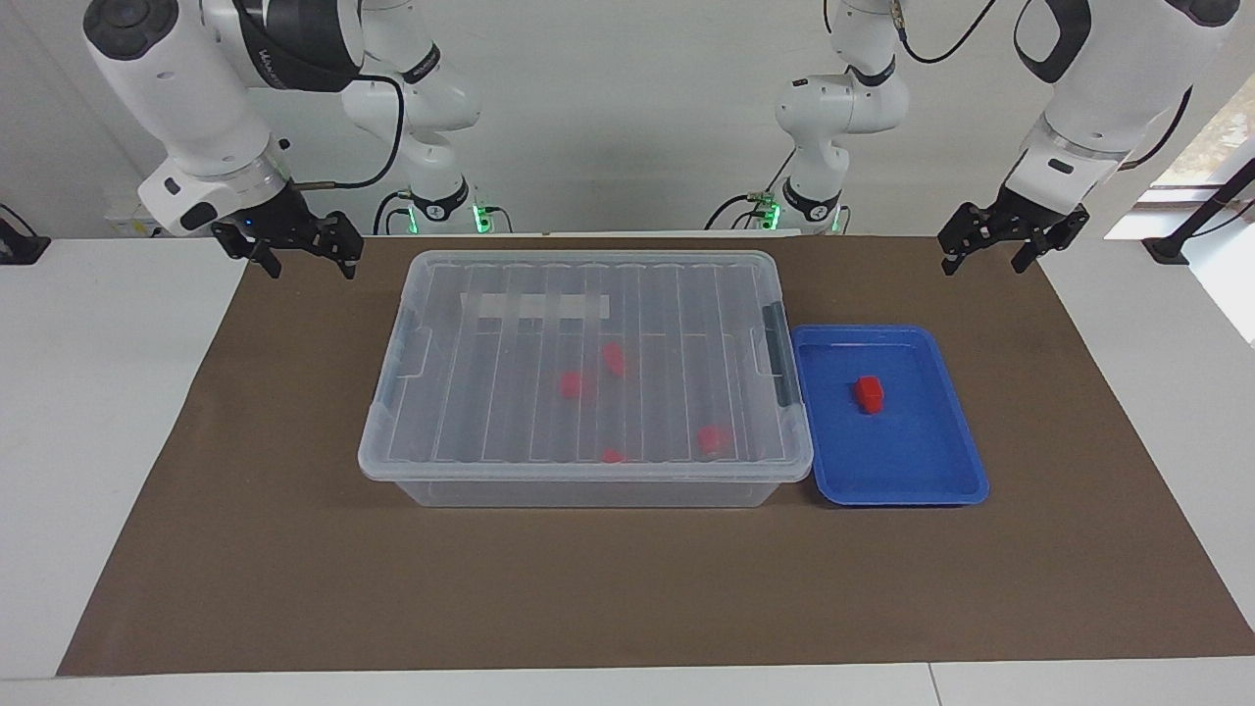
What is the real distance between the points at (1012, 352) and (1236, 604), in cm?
46.3
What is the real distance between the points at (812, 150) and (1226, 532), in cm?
90.9
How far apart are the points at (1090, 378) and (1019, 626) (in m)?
0.500
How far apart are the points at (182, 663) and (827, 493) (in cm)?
90.4
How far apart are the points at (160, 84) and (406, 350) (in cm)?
44.5
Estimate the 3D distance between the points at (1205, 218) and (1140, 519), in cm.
69.2
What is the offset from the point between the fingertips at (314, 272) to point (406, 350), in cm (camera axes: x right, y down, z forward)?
8.0, 9.9, 9.9
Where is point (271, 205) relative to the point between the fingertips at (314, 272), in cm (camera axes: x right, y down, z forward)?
3.6, -4.7, -15.3
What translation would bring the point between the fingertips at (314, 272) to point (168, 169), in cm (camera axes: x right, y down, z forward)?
-3.5, -7.0, -19.6
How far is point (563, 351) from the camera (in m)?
0.859
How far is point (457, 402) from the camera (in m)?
0.807
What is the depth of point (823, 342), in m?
1.080
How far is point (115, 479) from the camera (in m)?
0.919
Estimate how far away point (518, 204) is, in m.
1.953
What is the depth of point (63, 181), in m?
1.788
